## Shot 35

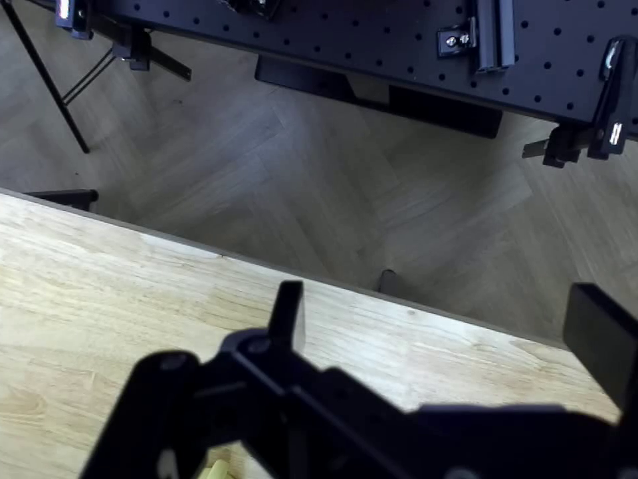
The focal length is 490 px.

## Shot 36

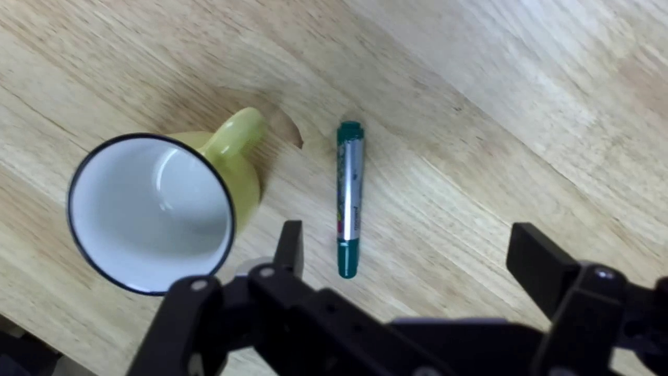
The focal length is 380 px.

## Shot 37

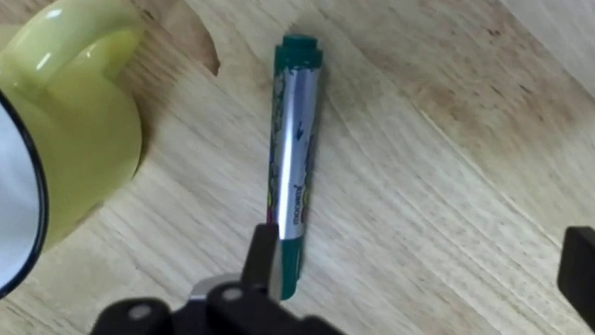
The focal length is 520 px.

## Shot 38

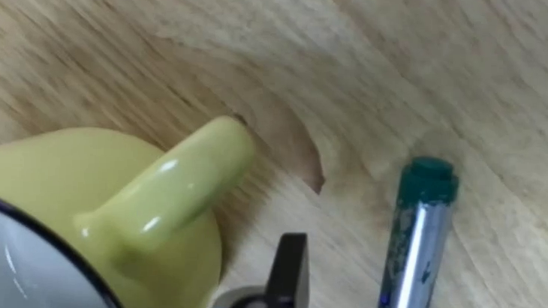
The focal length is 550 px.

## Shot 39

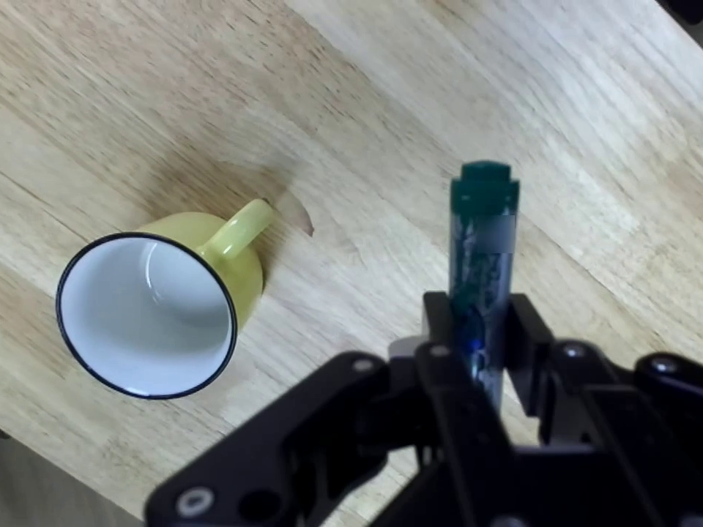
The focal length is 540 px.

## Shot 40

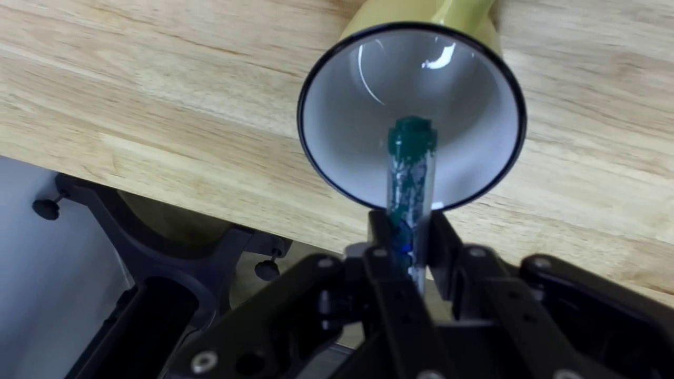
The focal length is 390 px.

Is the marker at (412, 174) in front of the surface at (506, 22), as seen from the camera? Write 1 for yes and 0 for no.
1

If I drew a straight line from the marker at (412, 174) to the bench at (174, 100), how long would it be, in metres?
about 0.216 m

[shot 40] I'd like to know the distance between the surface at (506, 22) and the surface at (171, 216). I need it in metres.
about 1.561 m

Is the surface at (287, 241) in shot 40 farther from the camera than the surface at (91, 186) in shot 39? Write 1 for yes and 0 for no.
1

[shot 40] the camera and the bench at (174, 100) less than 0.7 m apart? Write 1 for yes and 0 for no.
1

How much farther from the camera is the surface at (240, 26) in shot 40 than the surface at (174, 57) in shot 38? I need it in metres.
0.045 m

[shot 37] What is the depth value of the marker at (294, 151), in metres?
about 0.218 m

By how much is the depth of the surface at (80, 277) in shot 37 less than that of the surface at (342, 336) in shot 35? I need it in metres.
0.303 m

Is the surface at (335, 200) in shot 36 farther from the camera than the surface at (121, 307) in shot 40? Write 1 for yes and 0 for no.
0

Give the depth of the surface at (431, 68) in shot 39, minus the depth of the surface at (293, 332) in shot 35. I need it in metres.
0.195 m

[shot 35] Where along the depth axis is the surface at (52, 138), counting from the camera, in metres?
about 1.366 m

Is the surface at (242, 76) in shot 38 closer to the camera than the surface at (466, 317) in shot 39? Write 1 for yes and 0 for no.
0

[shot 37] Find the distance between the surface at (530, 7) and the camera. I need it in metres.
about 0.205 m

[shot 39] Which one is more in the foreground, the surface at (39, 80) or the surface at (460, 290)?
the surface at (460, 290)

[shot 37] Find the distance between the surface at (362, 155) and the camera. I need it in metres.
about 0.232 m

